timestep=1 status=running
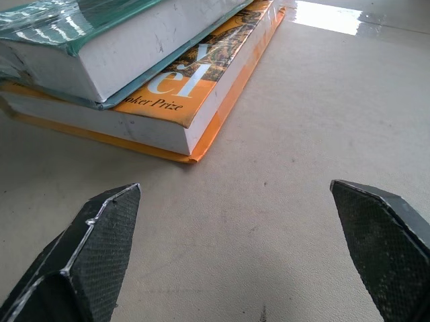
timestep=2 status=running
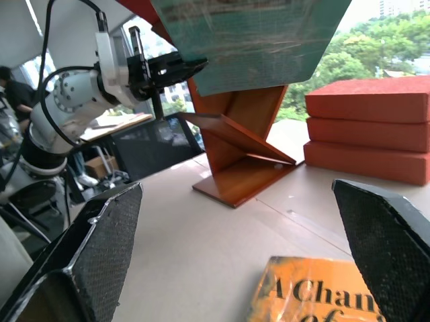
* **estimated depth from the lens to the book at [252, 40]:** 31.3 centimetres.
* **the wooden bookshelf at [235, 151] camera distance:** 69.0 centimetres.
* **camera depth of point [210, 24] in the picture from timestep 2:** 28.3 centimetres.
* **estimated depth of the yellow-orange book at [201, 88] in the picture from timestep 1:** 15.9 centimetres.
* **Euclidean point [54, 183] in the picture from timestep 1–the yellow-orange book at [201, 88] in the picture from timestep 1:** 10.3 centimetres.
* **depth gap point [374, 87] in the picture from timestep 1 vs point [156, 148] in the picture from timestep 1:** 2.7 centimetres.
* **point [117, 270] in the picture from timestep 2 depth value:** 7.7 centimetres.
